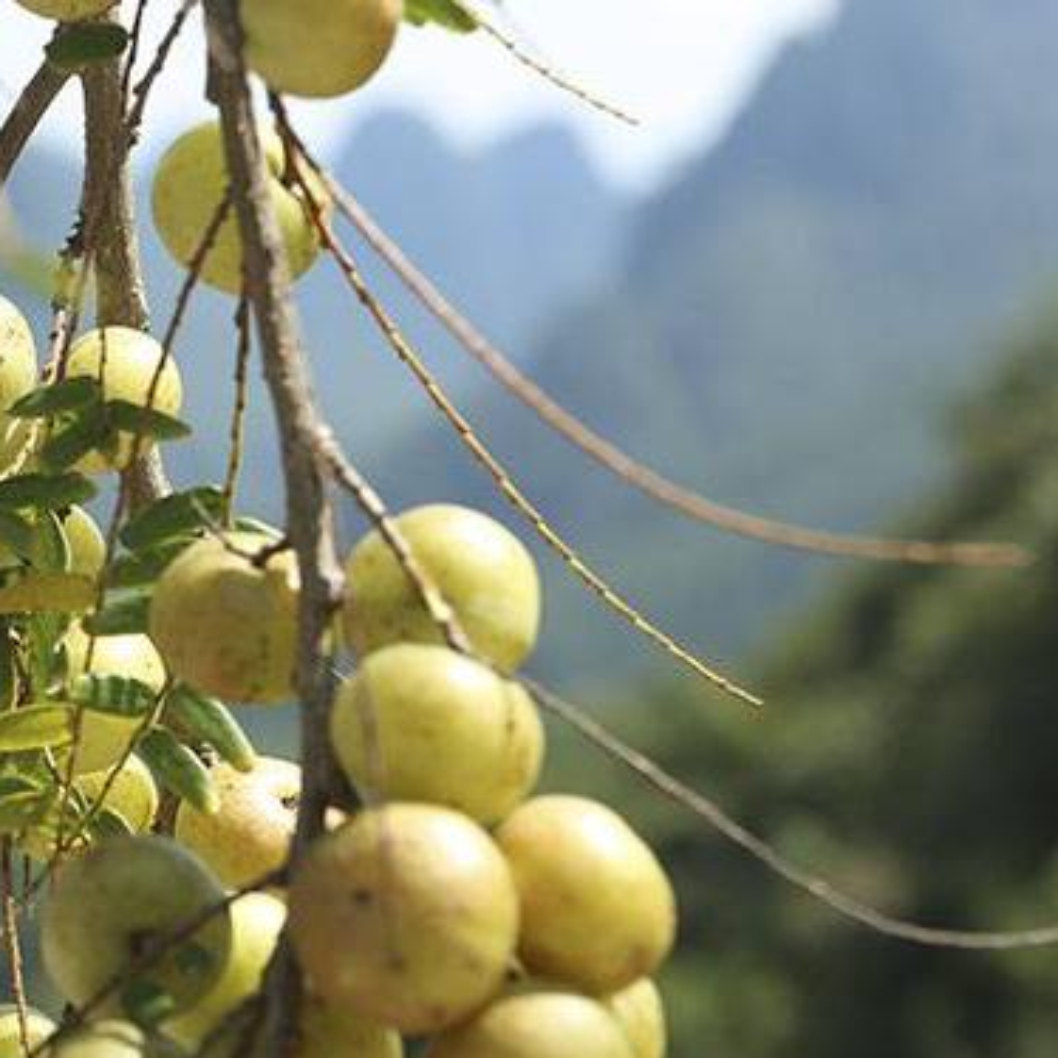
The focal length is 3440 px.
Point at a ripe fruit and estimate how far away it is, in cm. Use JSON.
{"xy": [405, 915], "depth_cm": 42.5}
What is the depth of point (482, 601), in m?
0.492
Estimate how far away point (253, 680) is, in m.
0.497
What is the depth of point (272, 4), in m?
0.499
